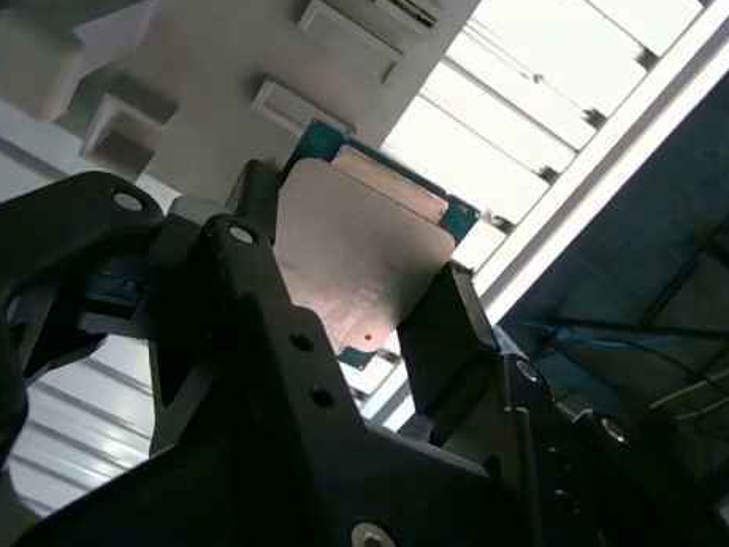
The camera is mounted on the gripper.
Operator: Tell me whether the cpu at (376, 251) is closer to the camera than the surface at (181, 38). Reply YES or NO.
Robot: YES.
Operator: Tell me whether the surface at (568, 219) is closer to the camera than the surface at (240, 200). Reply YES or NO.
Robot: NO.
Operator: Tell me whether the surface at (601, 191) is closer to the camera than the surface at (306, 492). Reply YES or NO.
Robot: NO.
Operator: Tell me whether the surface at (715, 46) is closer to the camera than the surface at (132, 390). Reply YES or NO.
Robot: YES.
Operator: Calculate the distance from the cpu at (376, 251) to the surface at (715, 46). A rough figure will do.
Robot: 12 inches.
